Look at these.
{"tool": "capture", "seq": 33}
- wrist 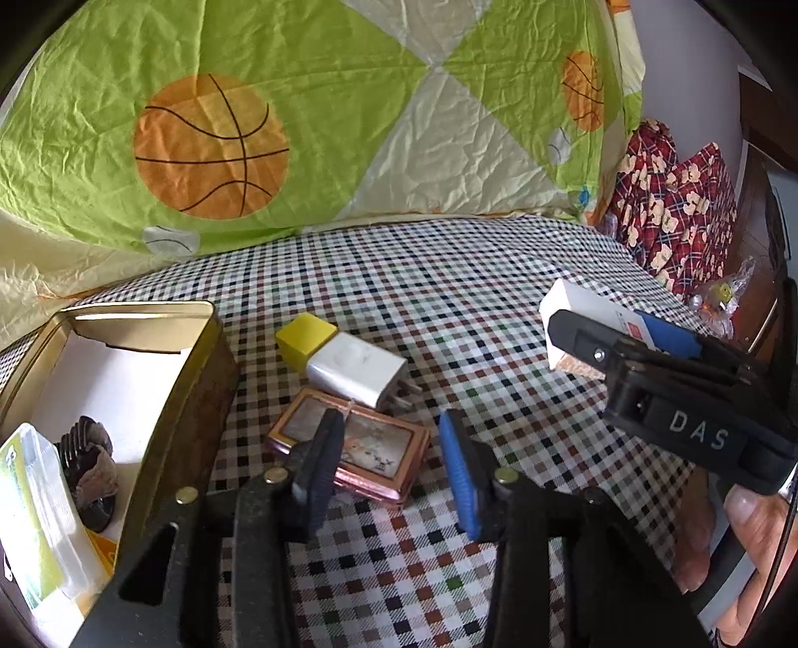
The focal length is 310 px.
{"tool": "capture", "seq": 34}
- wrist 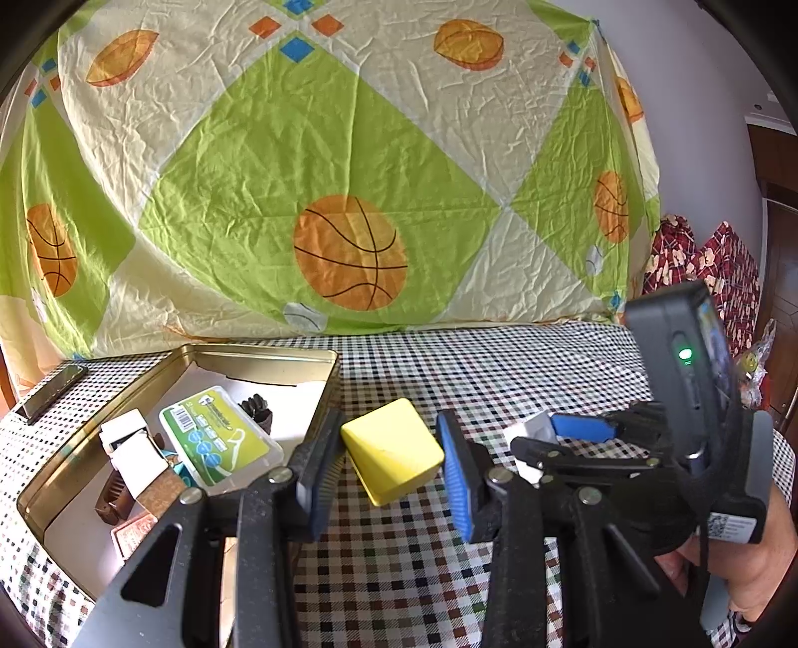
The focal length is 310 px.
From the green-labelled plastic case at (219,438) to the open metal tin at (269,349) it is 16.3 centimetres.
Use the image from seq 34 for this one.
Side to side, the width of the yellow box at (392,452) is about 2.9 centimetres.
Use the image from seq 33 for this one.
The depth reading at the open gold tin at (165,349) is 17.5 centimetres.
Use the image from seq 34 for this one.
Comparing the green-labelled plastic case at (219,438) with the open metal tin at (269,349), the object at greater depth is the open metal tin.
